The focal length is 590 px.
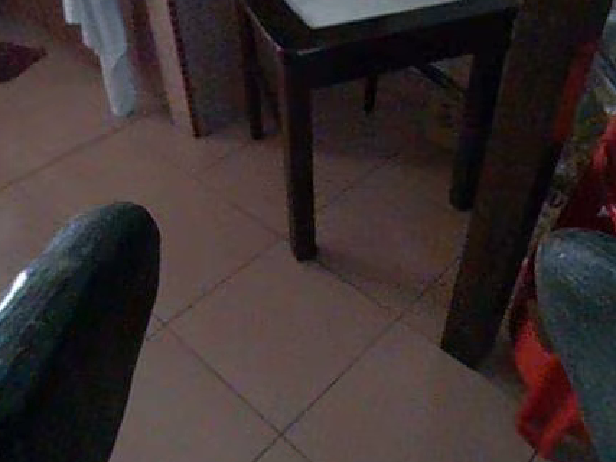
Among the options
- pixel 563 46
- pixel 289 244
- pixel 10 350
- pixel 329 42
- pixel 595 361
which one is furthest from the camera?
pixel 289 244

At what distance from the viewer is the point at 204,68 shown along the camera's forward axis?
50.30 inches

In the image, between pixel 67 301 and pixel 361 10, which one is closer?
pixel 67 301

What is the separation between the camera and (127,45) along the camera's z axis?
1.315 m

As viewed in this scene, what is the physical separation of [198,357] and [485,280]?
469mm

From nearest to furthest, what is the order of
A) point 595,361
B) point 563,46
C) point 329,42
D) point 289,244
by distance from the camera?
point 595,361 → point 563,46 → point 329,42 → point 289,244

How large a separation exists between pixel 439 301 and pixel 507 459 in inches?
10.93

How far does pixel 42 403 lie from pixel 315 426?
85.9cm

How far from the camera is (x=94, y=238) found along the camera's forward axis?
8.3 cm

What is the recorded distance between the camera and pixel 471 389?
90.8 cm

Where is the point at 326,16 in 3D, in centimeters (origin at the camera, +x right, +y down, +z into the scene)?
(2.9, -32.7, 88.4)

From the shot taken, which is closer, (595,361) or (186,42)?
(595,361)

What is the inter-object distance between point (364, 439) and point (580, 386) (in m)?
0.821

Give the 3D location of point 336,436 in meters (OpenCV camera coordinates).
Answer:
(0.043, 0.297, 0.868)

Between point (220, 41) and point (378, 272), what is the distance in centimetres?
61.2

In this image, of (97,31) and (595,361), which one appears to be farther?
(97,31)

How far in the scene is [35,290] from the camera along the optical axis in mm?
72

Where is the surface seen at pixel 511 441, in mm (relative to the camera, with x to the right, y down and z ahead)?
(291, 299, 851)

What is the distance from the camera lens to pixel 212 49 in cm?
126.3

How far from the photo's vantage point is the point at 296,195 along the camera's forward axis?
981mm

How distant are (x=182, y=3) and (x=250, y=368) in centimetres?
72.1

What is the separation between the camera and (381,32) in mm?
838

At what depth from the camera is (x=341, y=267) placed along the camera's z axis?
1082 mm
